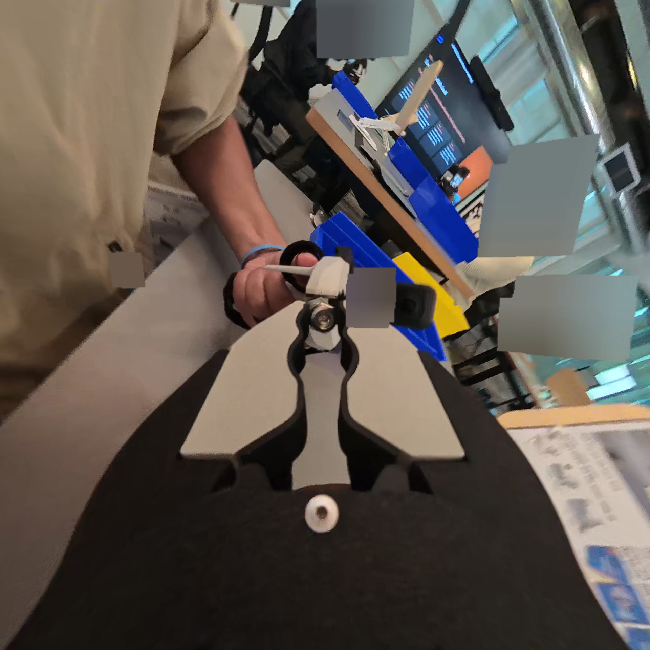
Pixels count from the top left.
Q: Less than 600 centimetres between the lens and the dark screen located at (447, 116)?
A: Yes
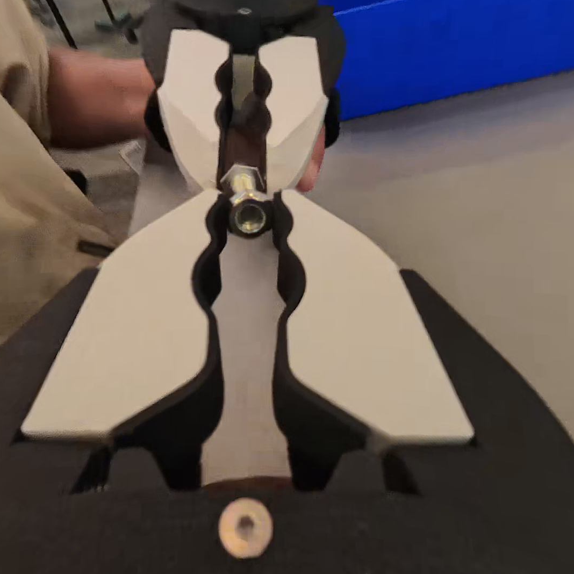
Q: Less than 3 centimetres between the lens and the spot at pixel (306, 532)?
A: No
